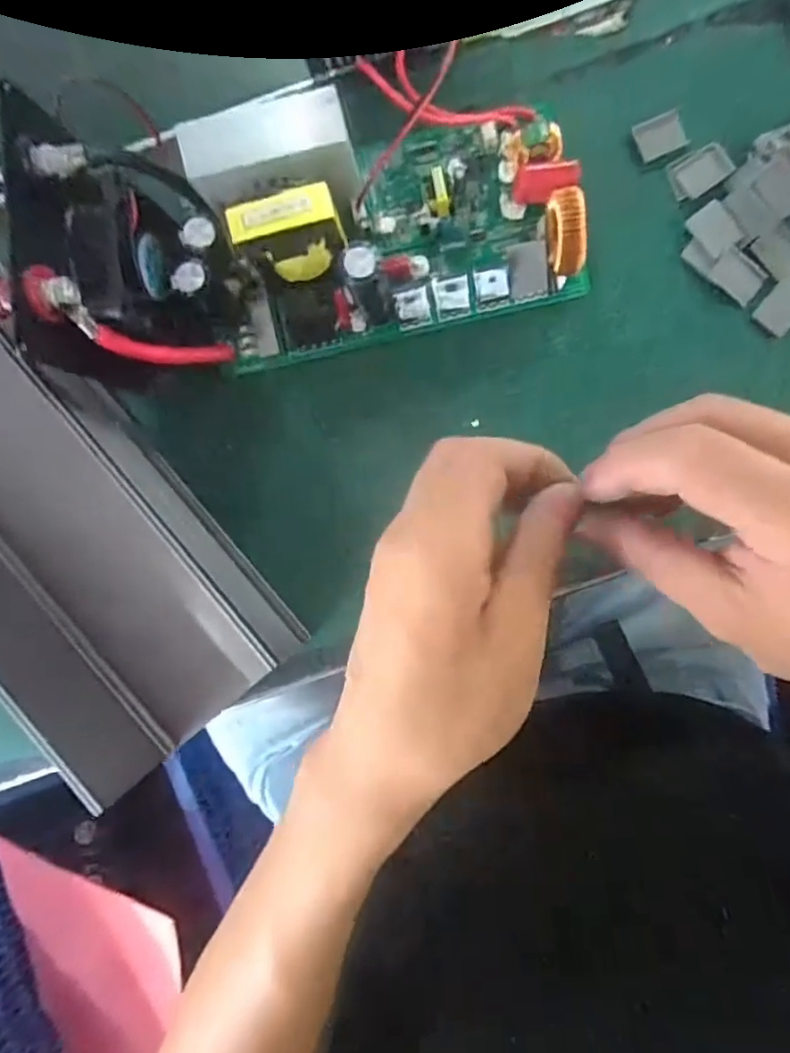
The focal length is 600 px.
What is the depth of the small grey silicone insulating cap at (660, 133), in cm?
29.7
